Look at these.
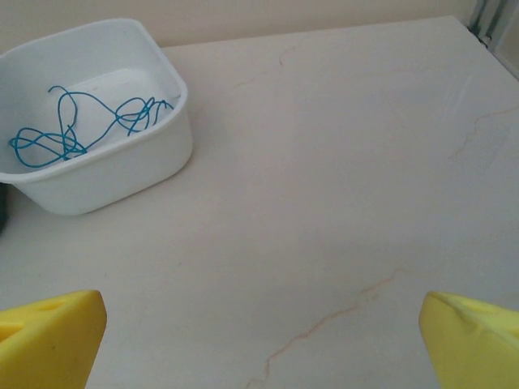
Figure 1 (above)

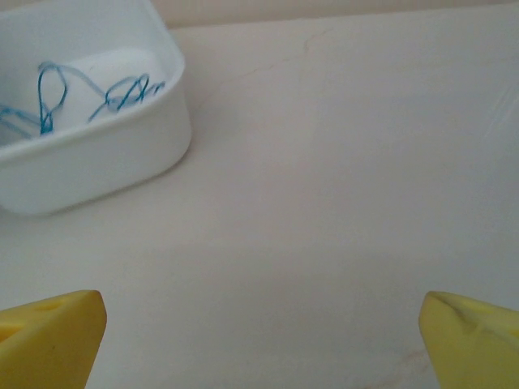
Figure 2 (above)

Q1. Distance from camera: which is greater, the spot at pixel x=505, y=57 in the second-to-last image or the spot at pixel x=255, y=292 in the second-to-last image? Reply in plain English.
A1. From the camera's viewpoint, the farther of the spot at pixel x=505, y=57 in the second-to-last image and the spot at pixel x=255, y=292 in the second-to-last image is the spot at pixel x=505, y=57 in the second-to-last image.

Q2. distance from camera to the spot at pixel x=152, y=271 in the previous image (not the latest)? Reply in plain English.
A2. In camera coordinates, the spot at pixel x=152, y=271 in the previous image (not the latest) has a depth of 23.3 centimeters.

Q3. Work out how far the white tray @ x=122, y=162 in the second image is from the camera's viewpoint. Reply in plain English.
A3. The photo places the white tray @ x=122, y=162 in the second image at a depth of 20.3 centimeters.

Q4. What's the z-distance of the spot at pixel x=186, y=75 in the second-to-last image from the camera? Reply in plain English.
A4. The spot at pixel x=186, y=75 in the second-to-last image is at a depth of 40.0 centimeters.

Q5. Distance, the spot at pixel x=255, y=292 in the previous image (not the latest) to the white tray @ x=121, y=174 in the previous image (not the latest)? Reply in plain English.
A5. The 3D distance between the spot at pixel x=255, y=292 in the previous image (not the latest) and the white tray @ x=121, y=174 in the previous image (not the latest) comes to 13.7 centimeters.

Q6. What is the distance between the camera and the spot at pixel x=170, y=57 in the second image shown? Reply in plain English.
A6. The camera depth at the spot at pixel x=170, y=57 in the second image shown is 22.8 centimeters.

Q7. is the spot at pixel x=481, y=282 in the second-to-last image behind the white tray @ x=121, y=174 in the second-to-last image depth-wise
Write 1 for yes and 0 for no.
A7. 0

